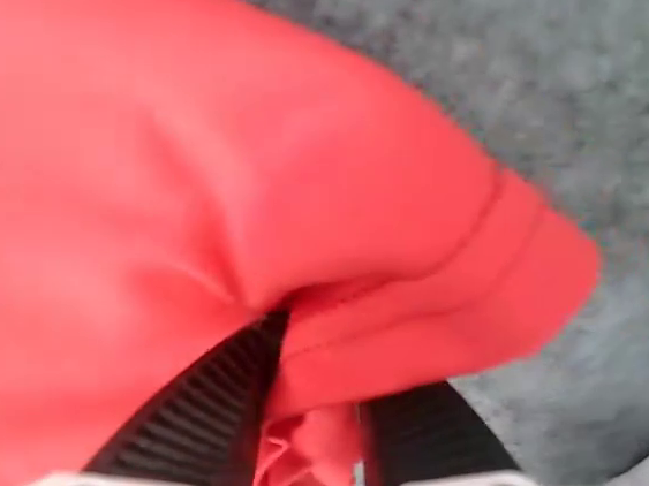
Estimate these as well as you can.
What distance is there between the spot at pixel (x=609, y=247) and the spot at pixel (x=555, y=460) in cm? 7.7 cm.
Depth of the spot at pixel (x=248, y=365) from the viewer in cm? 10.8 cm.
From the spot at pixel (x=578, y=366), how far is the spot at pixel (x=542, y=351) in cm? 1.1 cm.
Guess how far the spot at pixel (x=542, y=351) is from the lens. Answer in cm. 12.1 cm.
At what distance from the camera does the spot at pixel (x=244, y=366) appear in cm? 10.7 cm.
Which is the closer of the two, the spot at pixel (x=609, y=247) or the spot at pixel (x=578, y=366)? The spot at pixel (x=609, y=247).
Is the spot at pixel (x=555, y=460) more remote from the camera than the spot at pixel (x=251, y=362)? Reply YES or NO. YES.
